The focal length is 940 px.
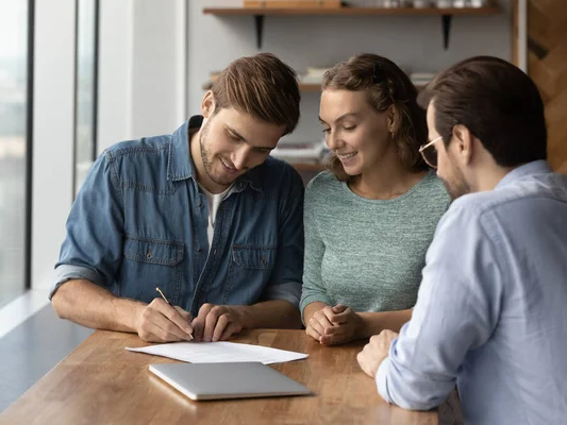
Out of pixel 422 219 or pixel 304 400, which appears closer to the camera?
pixel 304 400

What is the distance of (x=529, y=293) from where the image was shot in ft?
4.88

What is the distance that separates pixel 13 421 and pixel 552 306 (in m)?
0.87

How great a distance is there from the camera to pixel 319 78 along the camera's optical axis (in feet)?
17.5

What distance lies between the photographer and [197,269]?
2.43 metres

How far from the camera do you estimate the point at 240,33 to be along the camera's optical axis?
5.71m

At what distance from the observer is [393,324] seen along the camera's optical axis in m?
2.18

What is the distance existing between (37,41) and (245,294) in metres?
3.23

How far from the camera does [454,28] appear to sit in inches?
222

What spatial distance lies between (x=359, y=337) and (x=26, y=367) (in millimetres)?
1903

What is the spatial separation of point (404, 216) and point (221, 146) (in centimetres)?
49

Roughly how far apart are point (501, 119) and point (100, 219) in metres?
1.16

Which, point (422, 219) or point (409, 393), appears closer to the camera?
point (409, 393)

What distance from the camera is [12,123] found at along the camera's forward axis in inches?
191

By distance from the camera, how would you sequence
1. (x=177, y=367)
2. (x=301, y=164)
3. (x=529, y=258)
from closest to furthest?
(x=529, y=258) < (x=177, y=367) < (x=301, y=164)

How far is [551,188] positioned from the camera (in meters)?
1.54

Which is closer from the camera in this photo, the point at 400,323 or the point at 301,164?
the point at 400,323

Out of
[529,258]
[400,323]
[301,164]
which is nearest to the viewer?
[529,258]

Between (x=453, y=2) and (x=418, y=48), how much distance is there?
37 centimetres

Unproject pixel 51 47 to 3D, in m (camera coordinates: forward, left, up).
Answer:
(5.26, 1.30, 0.92)

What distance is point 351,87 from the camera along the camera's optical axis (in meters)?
2.34

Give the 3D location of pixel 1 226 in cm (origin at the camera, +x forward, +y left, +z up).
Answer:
(474, 142, -7)

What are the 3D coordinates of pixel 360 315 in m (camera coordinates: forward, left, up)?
(2.15, -0.17, -0.23)
